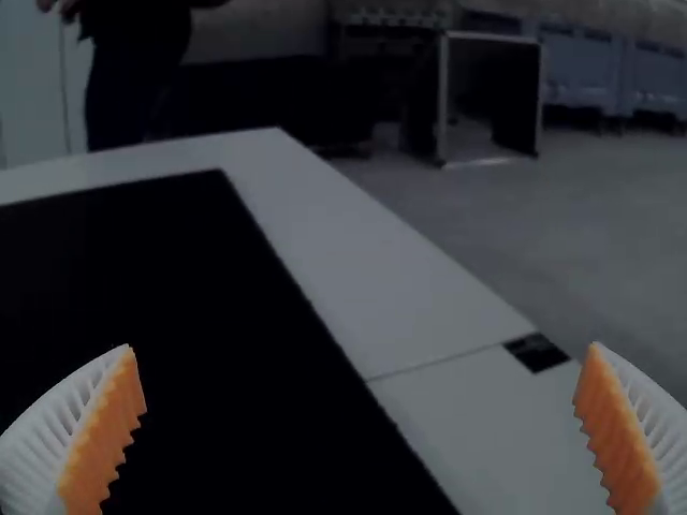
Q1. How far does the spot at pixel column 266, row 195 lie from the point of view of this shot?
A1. 81.5 centimeters

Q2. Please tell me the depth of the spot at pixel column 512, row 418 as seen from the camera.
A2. 41.4 centimeters

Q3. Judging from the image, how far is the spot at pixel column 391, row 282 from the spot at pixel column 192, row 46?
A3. 347.6 centimeters

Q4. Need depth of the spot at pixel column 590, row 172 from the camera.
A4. 358.0 centimeters

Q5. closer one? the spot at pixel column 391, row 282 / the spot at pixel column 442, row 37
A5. the spot at pixel column 391, row 282

